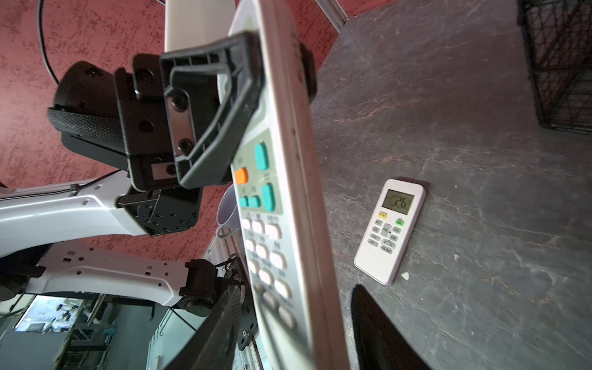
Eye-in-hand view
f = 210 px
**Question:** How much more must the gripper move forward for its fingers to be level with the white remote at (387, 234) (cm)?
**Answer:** That'd be 15.7 cm.

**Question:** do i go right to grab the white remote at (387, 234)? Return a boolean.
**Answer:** true

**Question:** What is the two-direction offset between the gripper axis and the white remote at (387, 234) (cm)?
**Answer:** Move 13.1 cm to the right and 10.0 cm down.

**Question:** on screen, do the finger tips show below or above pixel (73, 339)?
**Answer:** The finger tips appear above pixel (73, 339) in the shot.

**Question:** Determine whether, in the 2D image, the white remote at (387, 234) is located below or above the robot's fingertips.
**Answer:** The white remote at (387, 234) appears above the robot's fingertips in the 2D image.

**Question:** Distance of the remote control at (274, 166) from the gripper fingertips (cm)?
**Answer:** It's 6.2 cm.

